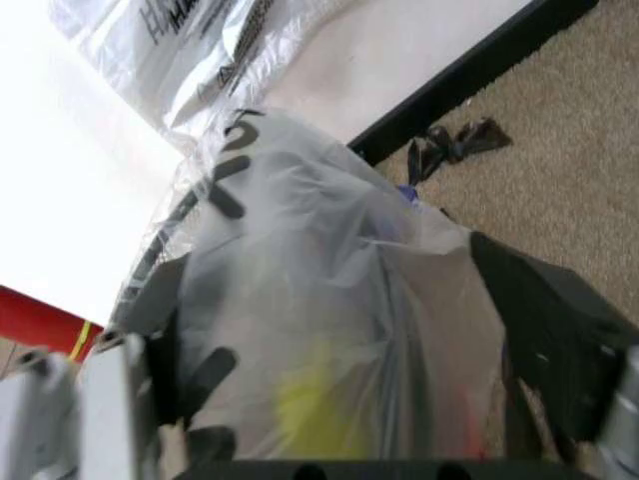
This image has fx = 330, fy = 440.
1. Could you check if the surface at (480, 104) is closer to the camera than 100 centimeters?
yes
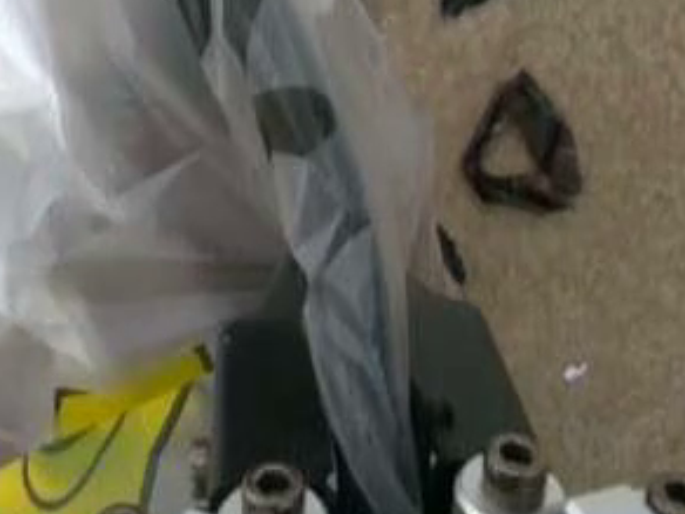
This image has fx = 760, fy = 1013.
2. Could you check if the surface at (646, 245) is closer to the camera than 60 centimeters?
yes
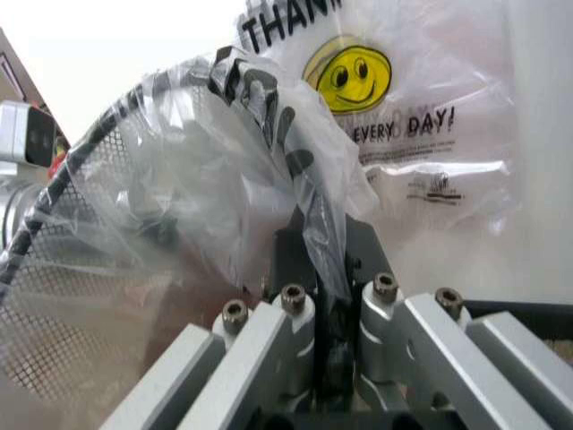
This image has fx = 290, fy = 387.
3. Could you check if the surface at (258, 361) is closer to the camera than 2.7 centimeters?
no
